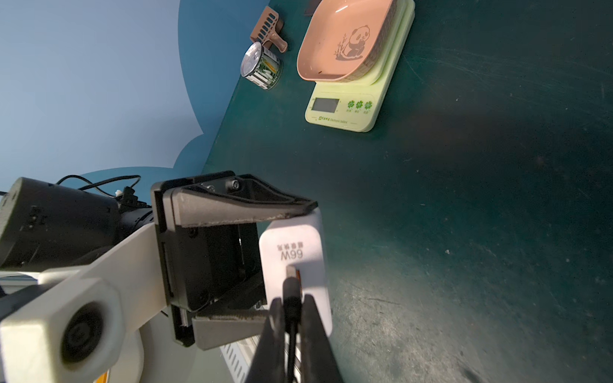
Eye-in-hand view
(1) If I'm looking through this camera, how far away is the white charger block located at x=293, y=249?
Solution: 11 cm
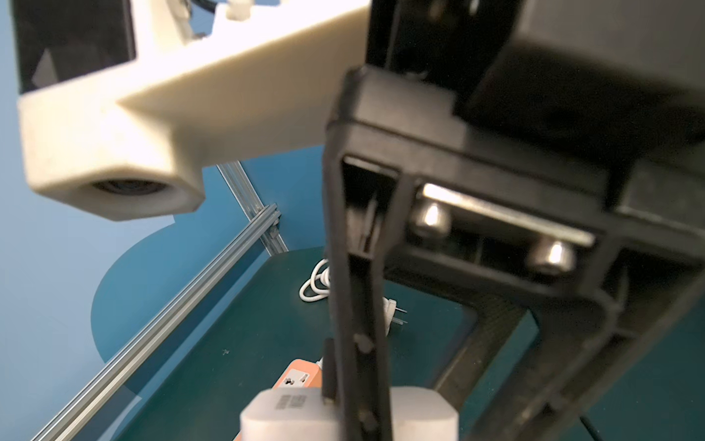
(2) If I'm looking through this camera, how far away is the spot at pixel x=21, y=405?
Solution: 40 cm
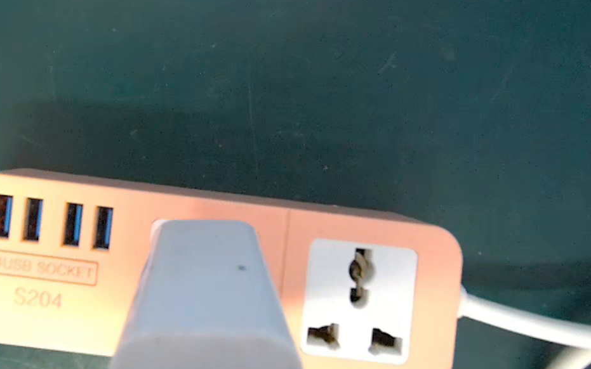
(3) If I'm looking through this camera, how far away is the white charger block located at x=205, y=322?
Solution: 7 cm
